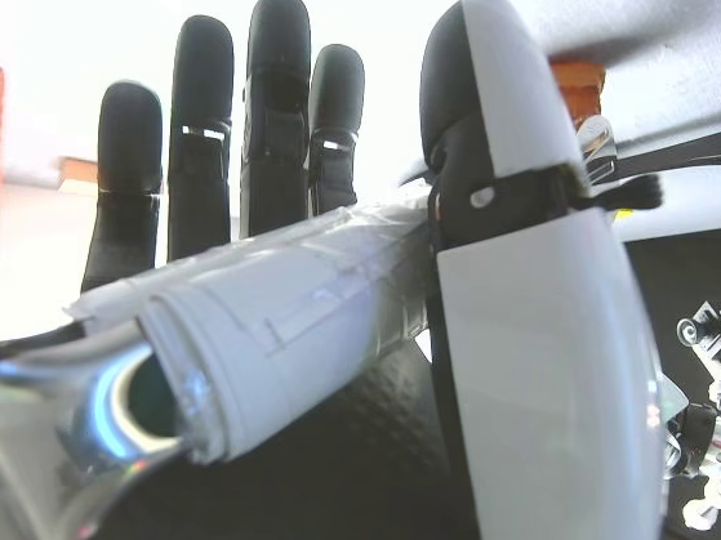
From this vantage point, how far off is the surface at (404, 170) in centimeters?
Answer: 30.5
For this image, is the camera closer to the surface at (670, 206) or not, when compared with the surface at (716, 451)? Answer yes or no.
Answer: no
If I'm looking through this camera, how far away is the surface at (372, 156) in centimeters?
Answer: 27.8
